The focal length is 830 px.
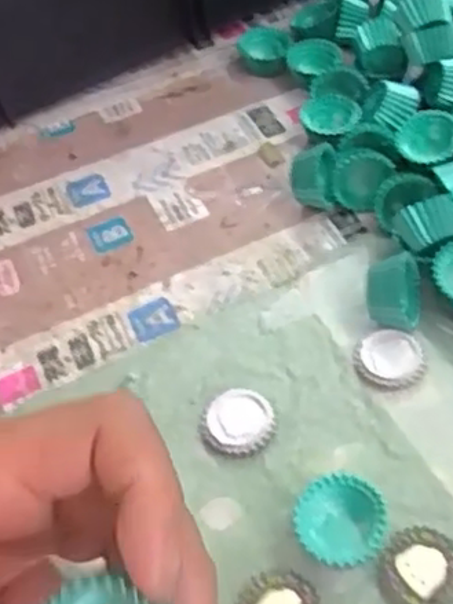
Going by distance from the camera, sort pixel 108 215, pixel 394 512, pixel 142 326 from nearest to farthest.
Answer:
pixel 394 512 → pixel 142 326 → pixel 108 215

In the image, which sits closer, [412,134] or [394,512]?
[394,512]

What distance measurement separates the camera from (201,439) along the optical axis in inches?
13.69

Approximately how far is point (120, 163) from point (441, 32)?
7.38 inches

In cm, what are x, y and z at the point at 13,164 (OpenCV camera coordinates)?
(-11.5, -7.6, 46.2)

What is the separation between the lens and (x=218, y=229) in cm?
41.8

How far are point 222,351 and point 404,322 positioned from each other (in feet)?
0.263

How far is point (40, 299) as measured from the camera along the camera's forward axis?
404mm

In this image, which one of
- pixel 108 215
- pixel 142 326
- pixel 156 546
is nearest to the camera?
pixel 156 546

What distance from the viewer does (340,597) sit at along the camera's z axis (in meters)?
0.304

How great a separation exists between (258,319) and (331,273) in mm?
42

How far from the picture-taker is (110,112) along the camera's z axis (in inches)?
18.96

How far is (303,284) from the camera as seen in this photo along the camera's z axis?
38.9 centimetres

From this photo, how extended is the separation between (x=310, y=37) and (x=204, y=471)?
27.2 centimetres

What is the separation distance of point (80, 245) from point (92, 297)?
1.33 inches

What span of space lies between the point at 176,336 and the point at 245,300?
0.035 meters

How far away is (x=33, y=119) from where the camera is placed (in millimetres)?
479

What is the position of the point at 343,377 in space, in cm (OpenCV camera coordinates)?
(5.0, 3.2, 35.7)

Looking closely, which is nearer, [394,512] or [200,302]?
[394,512]

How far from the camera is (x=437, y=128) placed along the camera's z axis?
40.3 centimetres

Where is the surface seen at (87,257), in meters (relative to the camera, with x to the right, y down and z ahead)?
(-0.067, -0.022, 0.415)

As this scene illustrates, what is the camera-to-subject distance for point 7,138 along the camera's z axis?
473mm

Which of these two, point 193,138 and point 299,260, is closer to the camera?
point 299,260
